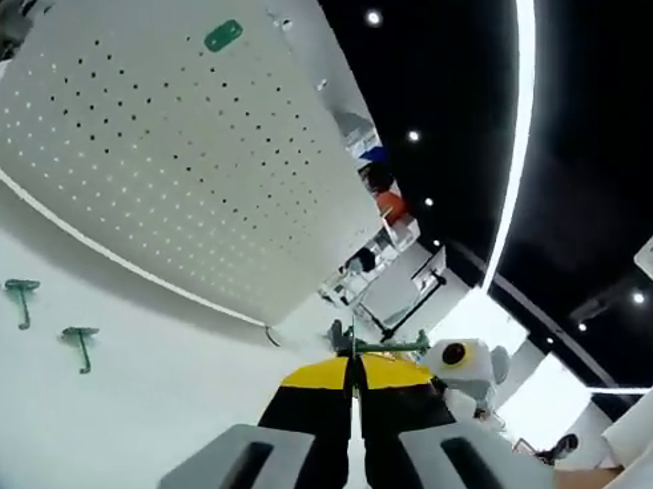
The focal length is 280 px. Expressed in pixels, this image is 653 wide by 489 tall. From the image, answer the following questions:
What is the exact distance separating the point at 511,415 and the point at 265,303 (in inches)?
225.24

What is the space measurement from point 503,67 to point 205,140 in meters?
2.590

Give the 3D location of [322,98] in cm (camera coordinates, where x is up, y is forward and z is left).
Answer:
(168.8, 296.7, 7.0)

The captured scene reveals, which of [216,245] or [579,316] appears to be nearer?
[216,245]

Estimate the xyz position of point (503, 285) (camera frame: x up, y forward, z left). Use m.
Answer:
(-0.805, 4.425, -3.240)

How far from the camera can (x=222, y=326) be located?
1.573 feet

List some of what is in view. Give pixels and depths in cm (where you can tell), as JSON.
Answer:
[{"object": "white table", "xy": [129, 366], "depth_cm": 22.6}, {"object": "white pegboard", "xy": [169, 140], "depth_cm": 28.3}, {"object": "small green mounting plate", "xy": [224, 35], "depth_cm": 23.6}, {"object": "hook assembly", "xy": [382, 347]}]

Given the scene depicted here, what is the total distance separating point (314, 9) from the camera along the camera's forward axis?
7.057 feet

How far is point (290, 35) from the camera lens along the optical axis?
2.237 m

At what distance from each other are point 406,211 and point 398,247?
76.2cm

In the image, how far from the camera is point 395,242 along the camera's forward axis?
16.169 ft

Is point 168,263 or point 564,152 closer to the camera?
point 168,263

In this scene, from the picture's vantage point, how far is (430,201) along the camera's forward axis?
4.619m

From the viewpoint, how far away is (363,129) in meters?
2.910

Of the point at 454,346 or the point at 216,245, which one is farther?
the point at 216,245

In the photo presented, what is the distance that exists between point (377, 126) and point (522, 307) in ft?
14.378

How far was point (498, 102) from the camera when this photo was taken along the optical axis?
2.088 meters

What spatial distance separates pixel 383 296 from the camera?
553.4cm
